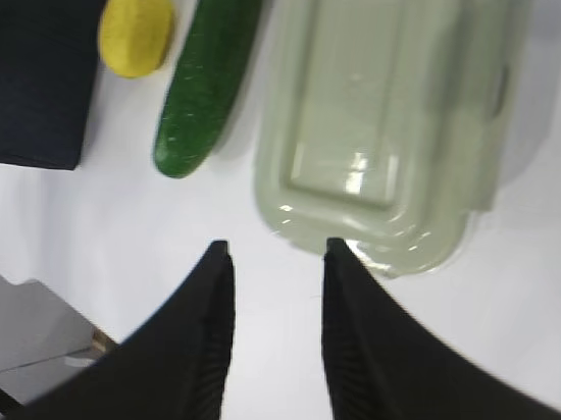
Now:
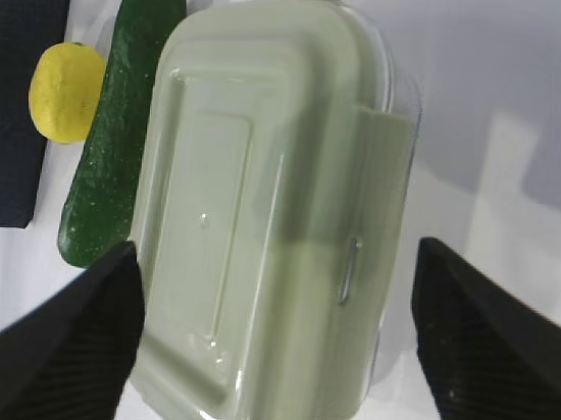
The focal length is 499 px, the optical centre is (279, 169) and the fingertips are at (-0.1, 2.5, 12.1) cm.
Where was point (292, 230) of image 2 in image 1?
[455, 65]
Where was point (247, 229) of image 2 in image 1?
[406, 78]
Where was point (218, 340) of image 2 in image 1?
[379, 167]
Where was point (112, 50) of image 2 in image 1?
out of view
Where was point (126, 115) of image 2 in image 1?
[222, 33]
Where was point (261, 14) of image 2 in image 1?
out of view
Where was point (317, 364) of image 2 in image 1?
[475, 165]
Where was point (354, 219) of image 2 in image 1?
[505, 51]
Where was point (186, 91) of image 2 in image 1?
out of view
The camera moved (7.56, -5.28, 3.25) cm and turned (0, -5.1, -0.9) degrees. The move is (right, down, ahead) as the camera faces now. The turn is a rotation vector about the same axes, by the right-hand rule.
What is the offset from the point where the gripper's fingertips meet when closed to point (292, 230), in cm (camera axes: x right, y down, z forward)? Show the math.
Match in image 1: (455, 65)
Lens distortion: small
Without the rotation = (455, 65) rotated by (0, 5.1, 0.9) degrees = (508, 64)
Parallax in x = 508 - 292 = 216 px
Pixels from centre = 508 - 279 = 229 px
Depth = (focal length * move right - pixels from centre * move ahead) / parallax = (499 * 7.56 - 229 * 3.25) / 216 = (3772.44 - 744.25) / 216 = 3028.19 / 216 = 14.0 cm
Right of the camera = (x - centre x) * depth / focal length = (292 - 279) * 14.0 / 499 = 0.4 cm
Down from the camera = (y - centre y) * depth / focal length = (230 - 169) * 14.0 / 499 = 1.7 cm
From the fingertips = (right, down, depth) - fingertips = (0.4, 1.7, 14.0) - (-0.1, 2.5, 12.1) = (0.5, -0.8, 1.9) cm
Would closing now pinch that exact spot? no
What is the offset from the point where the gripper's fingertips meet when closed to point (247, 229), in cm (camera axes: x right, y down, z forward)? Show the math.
Match in image 1: (406, 78)
Lens distortion: small
Without the rotation = (406, 78) rotated by (0, 5.1, 0.9) degrees = (456, 78)
Parallax in x = 456 - 247 = 209 px
Pixels from centre = 456 - 279 = 177 px
Depth = (focal length * move right - pixels from centre * move ahead) / parallax = (499 * 7.56 - 177 * 3.25) / 209 = (3772.44 - 575.25) / 209 = 3197.19 / 209 = 15.3 cm
Right of the camera = (x - centre x) * depth / focal length = (247 - 279) * 15.3 / 499 = -1.0 cm
Down from the camera = (y - centre y) * depth / focal length = (229 - 169) * 15.3 / 499 = 1.8 cm
From the fingertips = (right, down, depth) - fingertips = (-1.0, 1.8, 15.3) - (-0.1, 2.5, 12.1) = (-0.9, -0.7, 3.2) cm
Would closing now pinch that exact spot? no
